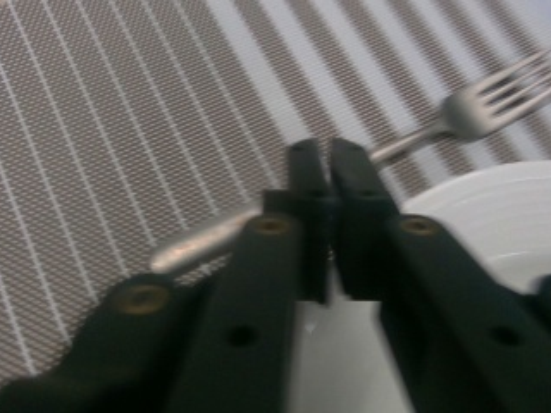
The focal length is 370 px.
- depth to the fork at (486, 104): 16 centimeters
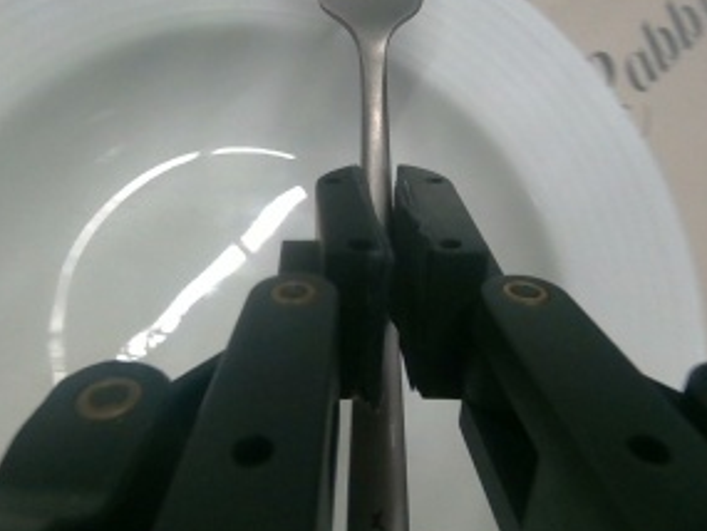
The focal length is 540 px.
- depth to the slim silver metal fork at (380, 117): 11 centimeters
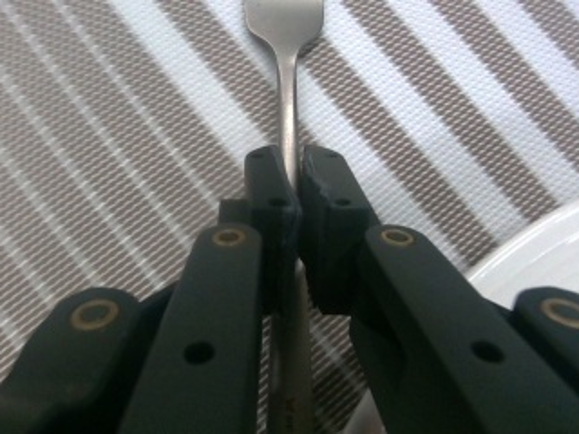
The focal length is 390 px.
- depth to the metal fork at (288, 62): 11 centimeters
